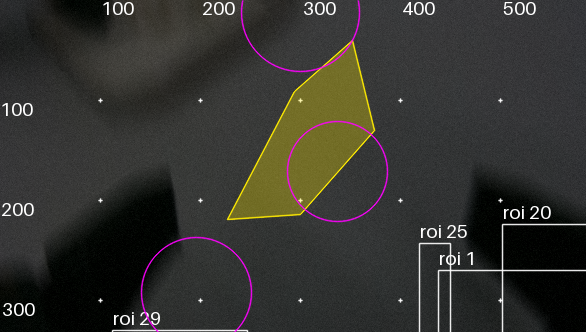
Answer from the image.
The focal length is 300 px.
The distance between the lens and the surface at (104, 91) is 15.2 centimeters.
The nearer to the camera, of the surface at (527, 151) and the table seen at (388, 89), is the surface at (527, 151).
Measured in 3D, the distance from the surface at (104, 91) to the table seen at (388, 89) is 14.5 centimeters.
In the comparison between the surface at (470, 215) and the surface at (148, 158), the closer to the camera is the surface at (470, 215).
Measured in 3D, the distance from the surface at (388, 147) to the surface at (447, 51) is 7.6 centimeters.
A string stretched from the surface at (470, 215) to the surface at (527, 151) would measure 6.3 centimeters.
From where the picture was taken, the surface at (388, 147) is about 13.4 centimeters away.
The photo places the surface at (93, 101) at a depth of 17.8 centimeters.
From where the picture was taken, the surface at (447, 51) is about 16.5 centimeters away.
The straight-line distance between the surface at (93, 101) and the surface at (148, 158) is 6.6 centimeters.
